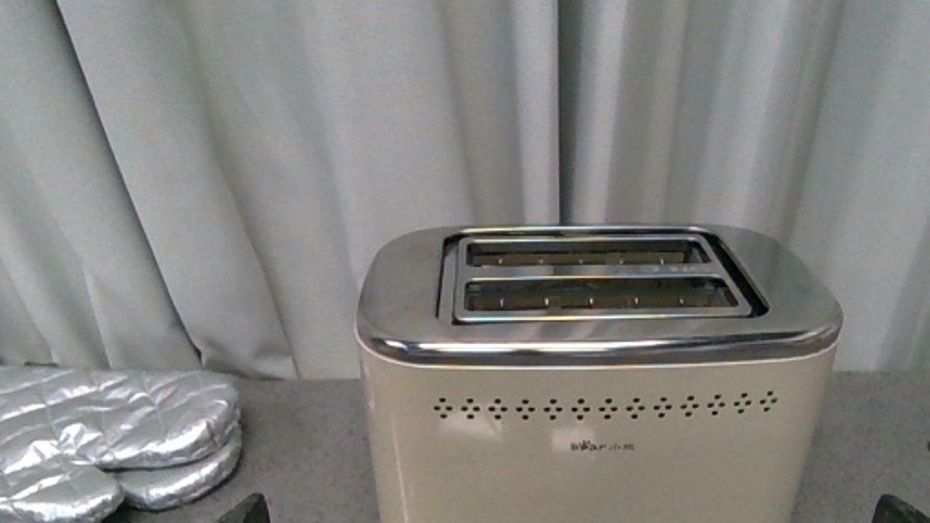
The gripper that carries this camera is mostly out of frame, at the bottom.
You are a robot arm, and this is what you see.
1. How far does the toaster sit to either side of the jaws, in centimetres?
3.8 right
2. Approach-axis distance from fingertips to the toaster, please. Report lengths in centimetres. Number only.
21.4
